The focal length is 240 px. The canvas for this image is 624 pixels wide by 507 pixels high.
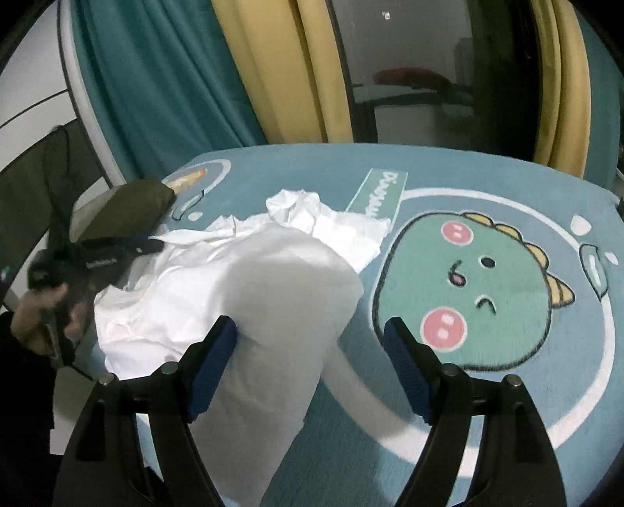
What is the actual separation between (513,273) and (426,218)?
0.114m

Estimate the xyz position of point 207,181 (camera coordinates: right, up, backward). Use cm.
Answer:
(-21.6, 16.2, -45.1)

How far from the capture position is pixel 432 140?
0.807m

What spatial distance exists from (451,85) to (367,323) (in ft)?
3.291

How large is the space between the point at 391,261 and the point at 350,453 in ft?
0.529

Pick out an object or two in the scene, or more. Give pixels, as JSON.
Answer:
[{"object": "white garment", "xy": [242, 289]}]

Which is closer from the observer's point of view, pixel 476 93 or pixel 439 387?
pixel 439 387

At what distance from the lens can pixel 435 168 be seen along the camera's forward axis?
12.24 inches

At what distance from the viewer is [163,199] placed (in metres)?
0.372

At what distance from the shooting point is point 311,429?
0.405 ft

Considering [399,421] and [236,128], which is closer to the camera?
[399,421]

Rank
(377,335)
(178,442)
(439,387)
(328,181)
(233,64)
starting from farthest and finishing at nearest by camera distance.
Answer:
(233,64), (328,181), (377,335), (439,387), (178,442)

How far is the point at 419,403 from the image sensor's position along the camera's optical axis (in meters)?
0.066

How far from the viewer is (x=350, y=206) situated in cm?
28.2

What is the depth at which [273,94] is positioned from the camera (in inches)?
17.98

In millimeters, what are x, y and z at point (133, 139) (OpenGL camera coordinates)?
(-572, 389, -545)

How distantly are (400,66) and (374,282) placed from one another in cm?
82.7

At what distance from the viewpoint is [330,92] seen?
1.328 ft
